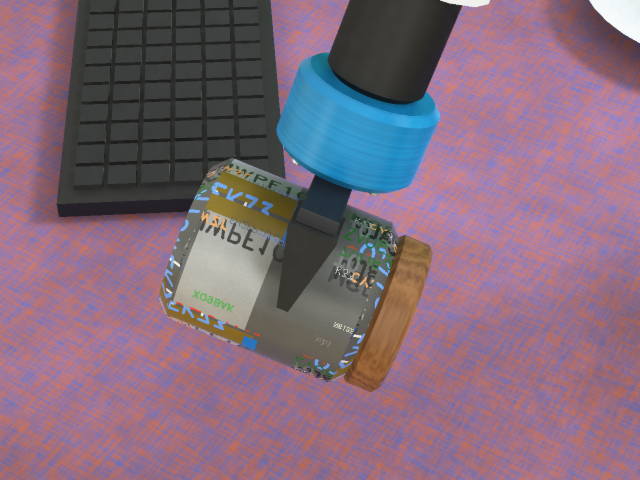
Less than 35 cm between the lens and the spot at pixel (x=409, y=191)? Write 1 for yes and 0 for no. 0
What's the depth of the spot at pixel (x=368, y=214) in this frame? ~51.7 cm
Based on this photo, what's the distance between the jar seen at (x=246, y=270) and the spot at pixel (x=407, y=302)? ~6.5 cm
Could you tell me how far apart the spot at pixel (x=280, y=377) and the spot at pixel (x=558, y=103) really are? ~28.2 cm
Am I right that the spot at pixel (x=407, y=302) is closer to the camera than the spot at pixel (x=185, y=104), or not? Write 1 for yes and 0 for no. 1
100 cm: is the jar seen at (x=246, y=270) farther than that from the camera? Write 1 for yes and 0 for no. 0
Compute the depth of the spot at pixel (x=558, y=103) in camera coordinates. ~79.0 cm
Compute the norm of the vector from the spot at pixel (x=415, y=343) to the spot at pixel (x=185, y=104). ~21.9 cm
